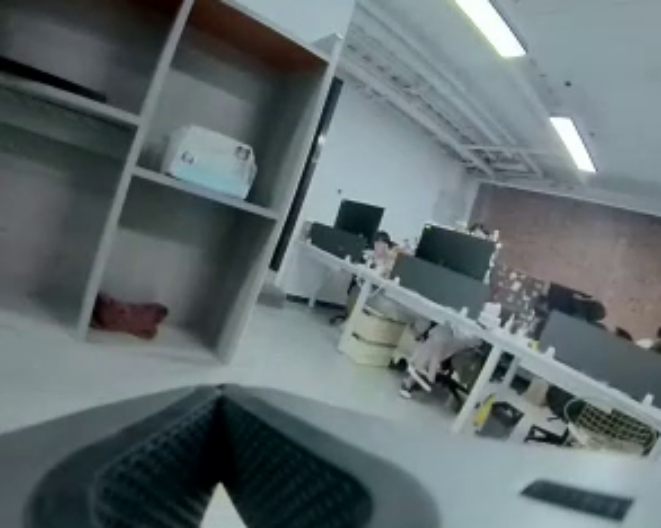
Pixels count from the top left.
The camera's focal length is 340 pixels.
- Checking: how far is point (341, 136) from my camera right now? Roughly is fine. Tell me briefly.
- About 386 cm.
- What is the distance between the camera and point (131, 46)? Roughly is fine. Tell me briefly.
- Around 40 cm.
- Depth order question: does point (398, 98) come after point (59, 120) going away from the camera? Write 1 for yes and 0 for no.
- 1
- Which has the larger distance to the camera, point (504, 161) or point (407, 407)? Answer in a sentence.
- Point (504, 161) is the more distant one.
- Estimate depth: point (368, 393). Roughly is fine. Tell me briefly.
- Estimated at 249 cm.
